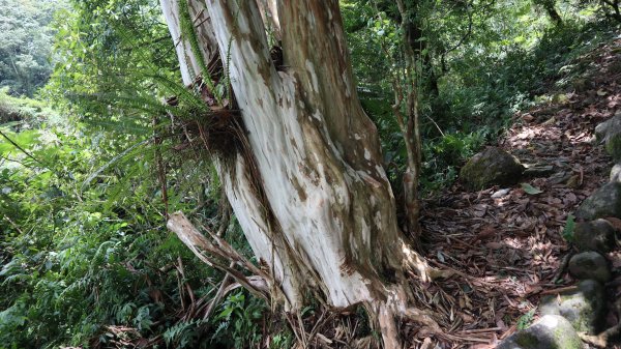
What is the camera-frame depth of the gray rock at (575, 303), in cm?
202.7
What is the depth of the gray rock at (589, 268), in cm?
215.4
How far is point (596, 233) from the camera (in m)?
2.28
